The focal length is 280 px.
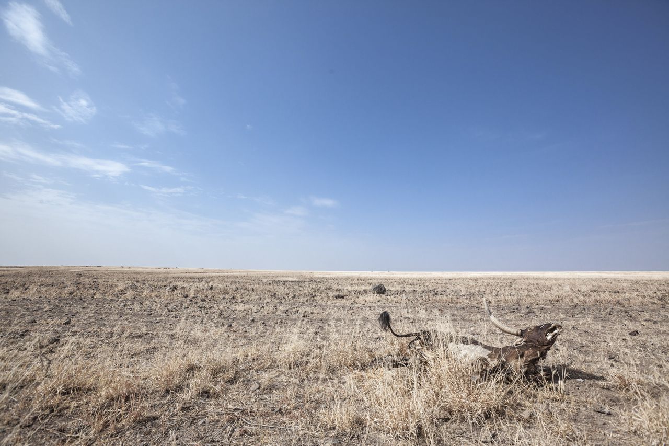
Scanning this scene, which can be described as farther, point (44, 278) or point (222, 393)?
point (44, 278)

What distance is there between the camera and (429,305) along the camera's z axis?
16781mm

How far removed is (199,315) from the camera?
12.9 m

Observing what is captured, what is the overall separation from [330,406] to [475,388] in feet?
7.14

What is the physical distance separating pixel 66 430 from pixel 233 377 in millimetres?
2427

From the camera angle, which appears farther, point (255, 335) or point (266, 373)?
point (255, 335)

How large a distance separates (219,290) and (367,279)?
2739cm

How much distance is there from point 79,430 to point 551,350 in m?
9.50

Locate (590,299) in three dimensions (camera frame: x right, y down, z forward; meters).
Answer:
(15.91, 4.77, 17.58)

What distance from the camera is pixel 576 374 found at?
5.35 m

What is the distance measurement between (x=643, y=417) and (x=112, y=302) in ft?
67.3

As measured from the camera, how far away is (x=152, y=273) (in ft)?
202

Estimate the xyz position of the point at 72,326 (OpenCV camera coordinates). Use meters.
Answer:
(-9.16, 3.63, 9.92)

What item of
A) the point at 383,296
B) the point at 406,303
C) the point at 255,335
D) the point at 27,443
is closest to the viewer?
the point at 27,443

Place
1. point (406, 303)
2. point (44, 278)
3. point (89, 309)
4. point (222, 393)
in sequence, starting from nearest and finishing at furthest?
point (222, 393), point (89, 309), point (406, 303), point (44, 278)

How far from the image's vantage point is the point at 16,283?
25.4m

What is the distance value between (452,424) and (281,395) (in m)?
2.67

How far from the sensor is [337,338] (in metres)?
8.09

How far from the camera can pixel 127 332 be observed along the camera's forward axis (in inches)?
361

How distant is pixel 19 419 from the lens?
3.68 m

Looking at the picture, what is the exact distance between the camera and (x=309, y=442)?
346cm

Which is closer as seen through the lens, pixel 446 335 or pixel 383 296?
pixel 446 335

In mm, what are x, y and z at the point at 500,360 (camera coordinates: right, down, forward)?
(2535, 2093, 4312)
